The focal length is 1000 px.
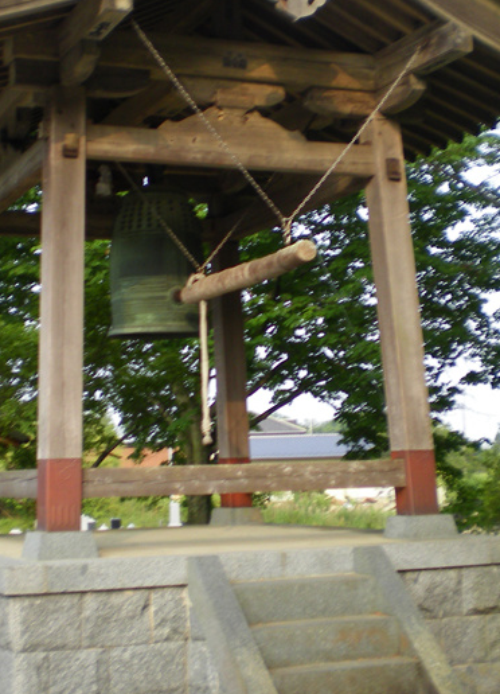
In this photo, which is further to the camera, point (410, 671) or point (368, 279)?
point (368, 279)

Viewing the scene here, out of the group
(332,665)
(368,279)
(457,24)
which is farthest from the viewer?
(368,279)

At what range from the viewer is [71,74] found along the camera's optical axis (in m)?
5.36

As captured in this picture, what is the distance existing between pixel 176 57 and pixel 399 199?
1.67 m

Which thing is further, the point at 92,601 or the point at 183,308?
the point at 183,308

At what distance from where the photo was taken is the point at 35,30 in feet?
17.7

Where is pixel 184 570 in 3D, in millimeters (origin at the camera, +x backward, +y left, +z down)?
(-5189, 334, 1138)

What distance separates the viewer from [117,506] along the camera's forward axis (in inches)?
756

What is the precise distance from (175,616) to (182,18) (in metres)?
3.58

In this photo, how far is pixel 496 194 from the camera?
42.4 feet

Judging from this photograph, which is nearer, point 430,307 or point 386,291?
point 386,291

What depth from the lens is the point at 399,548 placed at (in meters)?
5.65

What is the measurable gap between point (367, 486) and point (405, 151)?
3.10 meters

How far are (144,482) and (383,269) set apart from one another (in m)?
2.04

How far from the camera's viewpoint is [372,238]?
21.0 feet

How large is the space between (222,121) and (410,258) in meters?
1.45

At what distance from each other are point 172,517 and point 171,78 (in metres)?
5.25

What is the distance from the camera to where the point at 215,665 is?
4.81 metres

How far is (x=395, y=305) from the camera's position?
20.2 feet

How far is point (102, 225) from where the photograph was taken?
310 inches

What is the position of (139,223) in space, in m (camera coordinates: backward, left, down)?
(-6.55, 0.73, -0.81)

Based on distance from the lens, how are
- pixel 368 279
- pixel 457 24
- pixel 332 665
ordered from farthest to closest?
1. pixel 368 279
2. pixel 457 24
3. pixel 332 665

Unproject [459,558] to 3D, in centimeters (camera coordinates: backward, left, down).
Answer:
(-580, -118, 119)
